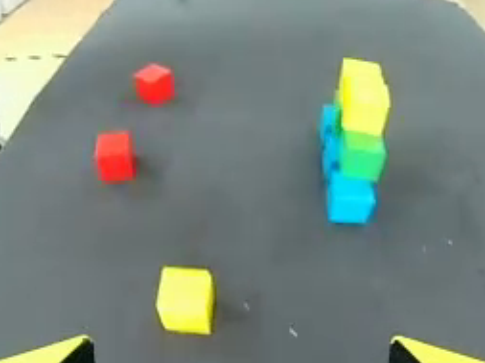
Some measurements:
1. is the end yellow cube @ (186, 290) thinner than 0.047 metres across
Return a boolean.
true
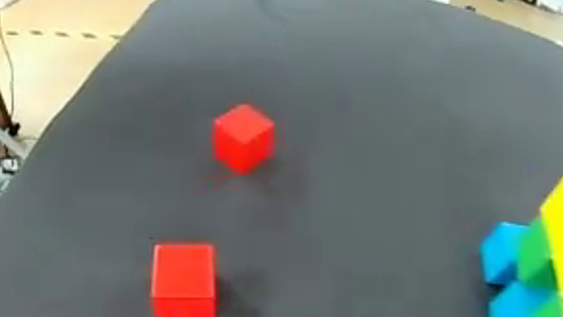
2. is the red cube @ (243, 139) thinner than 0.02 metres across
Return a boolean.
false
